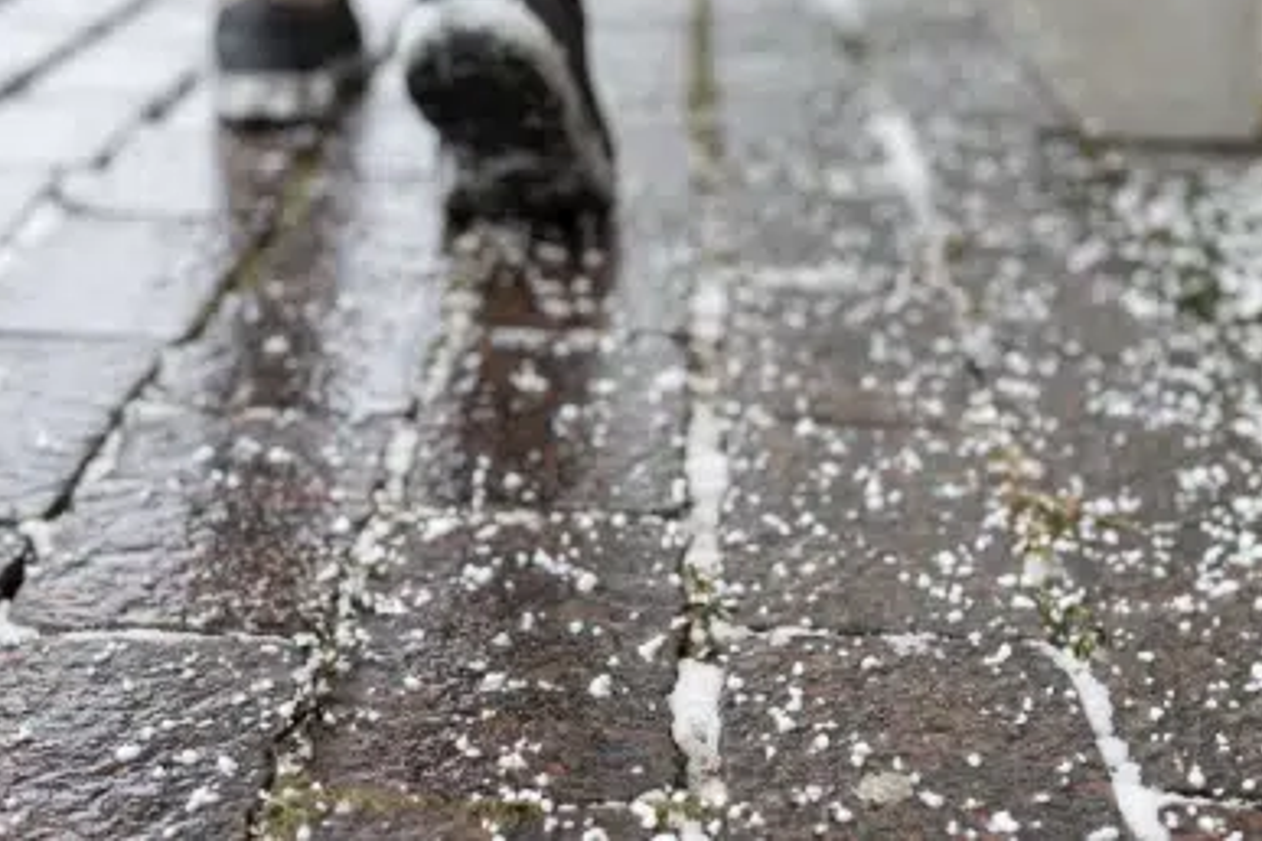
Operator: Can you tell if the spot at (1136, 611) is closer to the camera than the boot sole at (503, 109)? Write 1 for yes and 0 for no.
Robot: 1
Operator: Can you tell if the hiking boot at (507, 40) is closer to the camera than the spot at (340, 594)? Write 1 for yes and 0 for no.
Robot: 0
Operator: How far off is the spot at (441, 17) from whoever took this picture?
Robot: 176.3 centimetres
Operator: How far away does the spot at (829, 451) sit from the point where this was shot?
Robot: 158.5 centimetres
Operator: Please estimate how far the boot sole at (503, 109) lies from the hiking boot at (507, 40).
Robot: 6.3 centimetres
